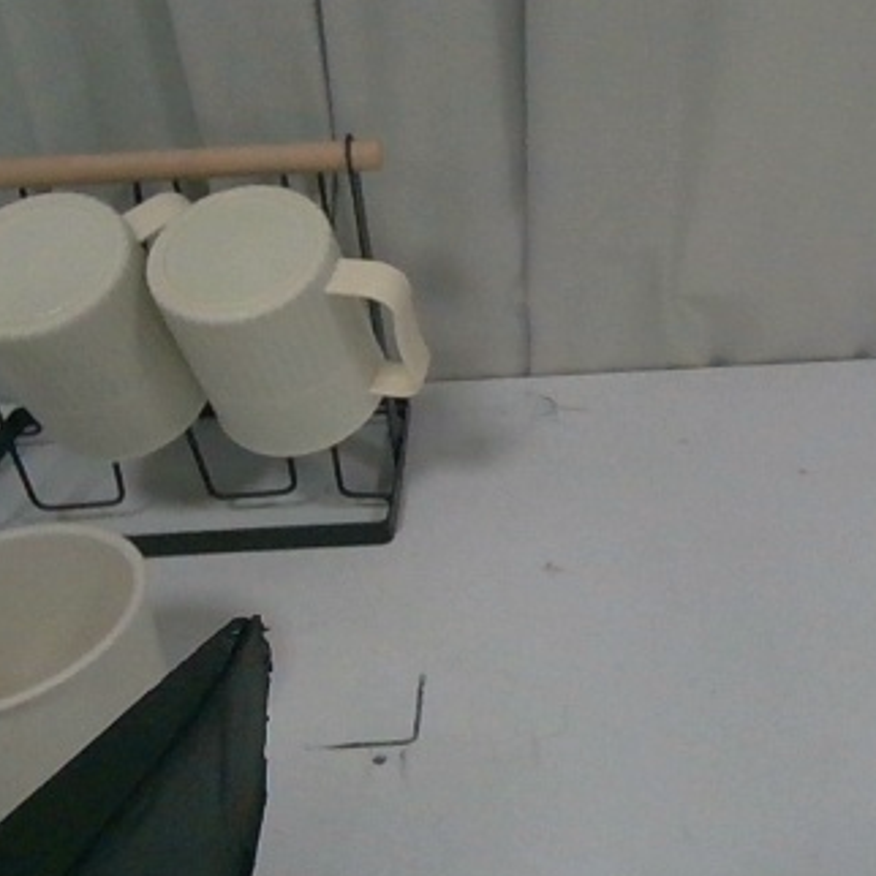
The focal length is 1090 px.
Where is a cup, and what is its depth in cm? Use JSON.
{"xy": [14, 646], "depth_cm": 39.2}
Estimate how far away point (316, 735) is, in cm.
41.4
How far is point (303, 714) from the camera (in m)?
0.423
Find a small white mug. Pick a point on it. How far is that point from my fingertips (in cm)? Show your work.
Where the fingertips would meet: pixel (665, 623), depth: about 10.0 cm
Small white mug: pixel (44, 292), depth: about 40.6 cm
Ahead = object depth - fingertip depth = 40.6 - 10.0 = 30.6 cm
Right of the fingertips: about -21.0 cm
Down from the fingertips: about -5.6 cm
Straight-line distance = sqrt(ahead^2 + right^2 + down^2) = sqrt(30.6^2 + (-21.0)^2 + (-5.6)^2) = 37.5 cm
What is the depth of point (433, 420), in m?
0.605
